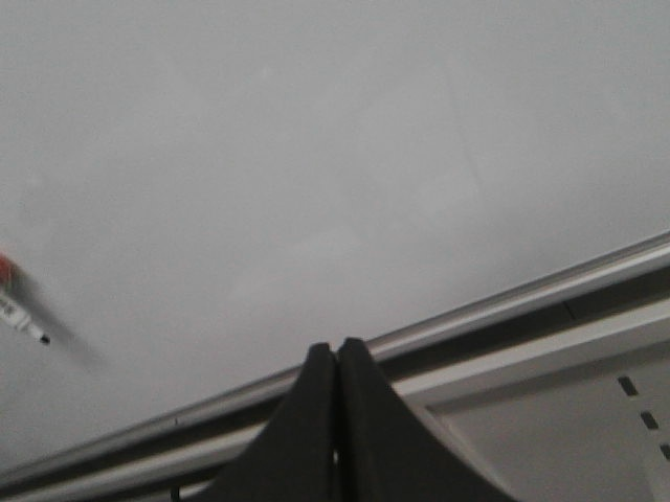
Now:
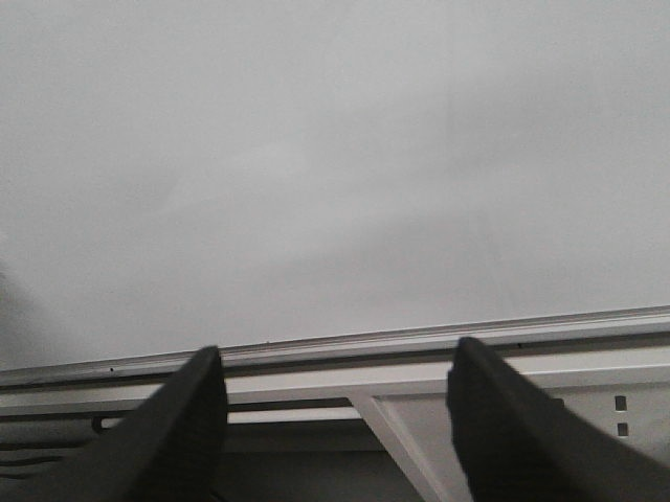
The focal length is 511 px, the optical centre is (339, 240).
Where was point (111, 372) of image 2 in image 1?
[176, 425]
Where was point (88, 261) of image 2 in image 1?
[137, 300]
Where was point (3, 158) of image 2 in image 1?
[57, 210]
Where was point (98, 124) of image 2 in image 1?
[123, 160]
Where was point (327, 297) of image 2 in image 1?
[348, 295]
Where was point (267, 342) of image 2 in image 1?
hidden
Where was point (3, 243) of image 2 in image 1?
[68, 295]
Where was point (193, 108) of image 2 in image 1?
[191, 125]
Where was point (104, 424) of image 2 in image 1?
[182, 495]
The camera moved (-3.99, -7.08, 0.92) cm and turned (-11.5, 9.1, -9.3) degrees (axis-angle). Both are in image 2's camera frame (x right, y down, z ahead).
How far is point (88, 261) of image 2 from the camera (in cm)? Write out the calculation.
Match in image 1: (137, 300)
Lens distortion: small
With the camera's turn undone = (137, 300) rotated by (11.5, -9.1, 9.3) degrees = (36, 155)
Shift in y = 155 - 261 = -106 px
Pixels from centre = 155 - 240 = -85 px
Depth = (focal length * move down - pixels from centre * move ahead) / shift = (511 * (-7.08) - (-85) * 0.92) / (-106) = (-3617.88 - (-78.2)) / (-106) = -3539.68 / (-106) = 33.4 cm
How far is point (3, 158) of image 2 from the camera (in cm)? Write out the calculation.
Match in image 1: (57, 210)
Lens distortion: small
With the camera's turn undone = (57, 210) rotated by (11.5, -9.1, 9.3) degrees = (-57, 34)
Shift in y = 34 - 158 = -124 px
Pixels from centre = 34 - 240 = -206 px
Depth = (focal length * move down - pixels from centre * move ahead) / shift = (511 * (-7.08) - (-206) * 0.92) / (-124) = (-3617.88 - (-189.52)) / (-124) = -3428.36 / (-124) = 27.6 cm
